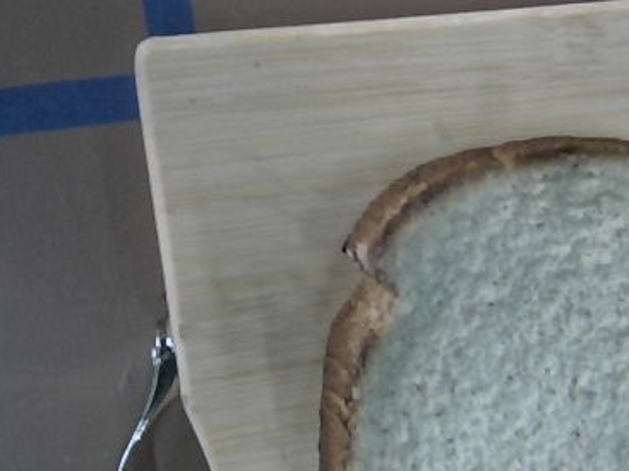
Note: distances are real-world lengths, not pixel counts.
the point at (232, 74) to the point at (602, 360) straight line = 10.4 cm
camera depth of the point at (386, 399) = 17.4 cm
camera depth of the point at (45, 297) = 18.2 cm
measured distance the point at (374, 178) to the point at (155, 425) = 7.9 cm
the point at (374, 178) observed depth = 17.4 cm
